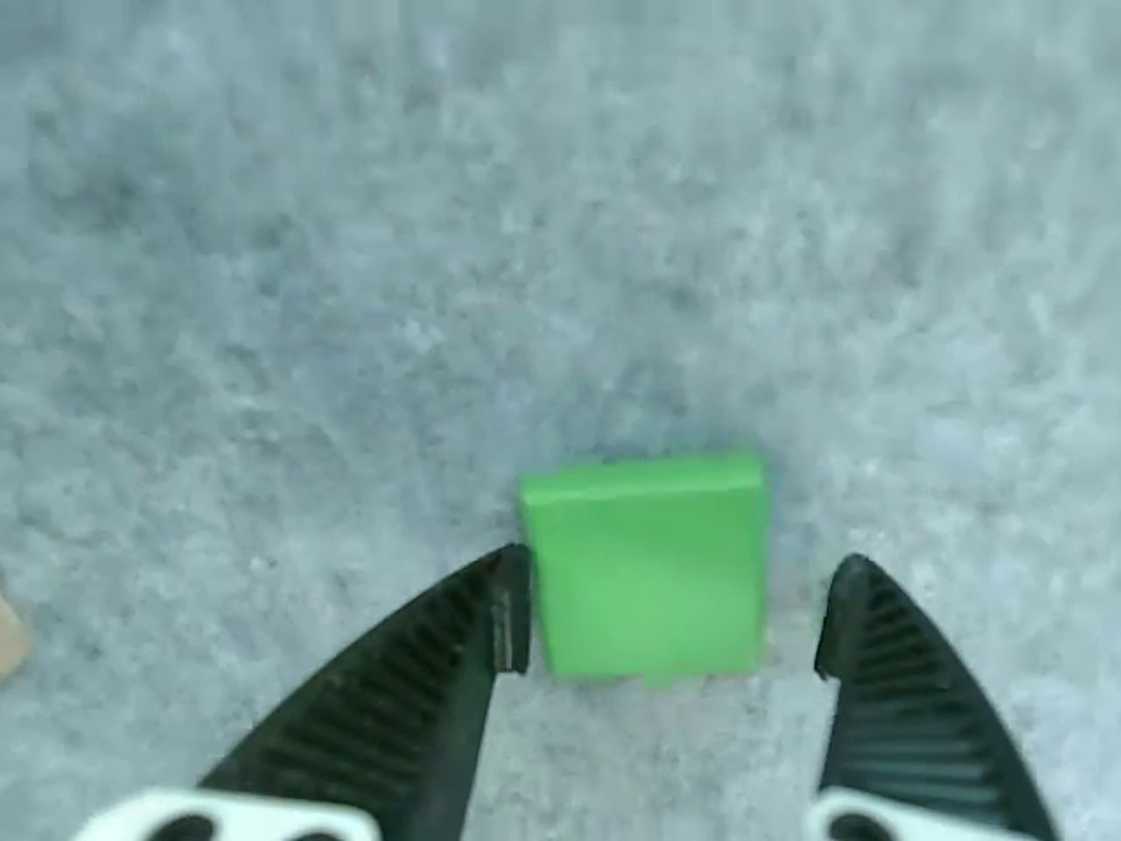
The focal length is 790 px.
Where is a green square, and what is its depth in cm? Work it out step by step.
Location: (648, 559)
Edges: (534, 580), (765, 560)
Span in pixels = √((765 - 534)² + (580 - 560)²) = 232 px
Physical span ≈ 3.4 cm
Distance = focal length × physical span / span in pixels = 790 × 3.4 / 232 = 11.6 cm
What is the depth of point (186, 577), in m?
0.133
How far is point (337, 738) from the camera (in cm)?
8.4
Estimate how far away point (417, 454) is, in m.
0.121
